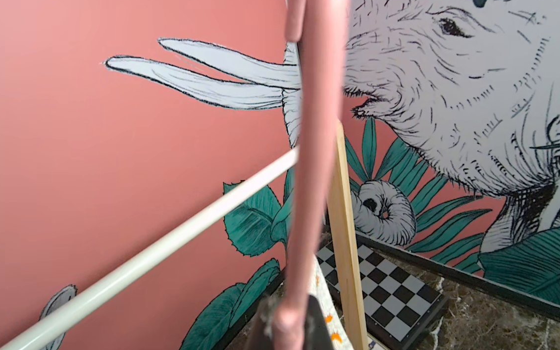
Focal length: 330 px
<question>What's the depth of point (551, 212) in this frame, in cm? Roughly is fine. Say it as you would aloud.</question>
<answer>Sixty centimetres.</answer>
<question>How much is the distance from point (373, 30) to point (551, 212), in cm? Roughly is fine. Say it as you would aloud.</question>
<answer>Forty-six centimetres.</answer>
<question>Is point (236, 249) out past 100 centimetres from the camera? (Y/N)</question>
<answer>N.</answer>
<question>From this vantage point, how far off is point (11, 344), in cm? Roughly is fine. Say it as you would aloud.</question>
<answer>Twenty centimetres.</answer>
<question>Point (391, 225) — depth, in cm? Roughly is fine. Say it as you would aloud.</question>
<answer>Eighty-eight centimetres.</answer>
<question>please estimate depth for point (373, 30)
[cm] Roughly is fine. Say it as you would aloud.</question>
<answer>Sixty-seven centimetres.</answer>
<question>depth from camera for point (156, 175)
[cm] Roughly is fine. Say it as you would aloud.</question>
<answer>Fifty-nine centimetres.</answer>
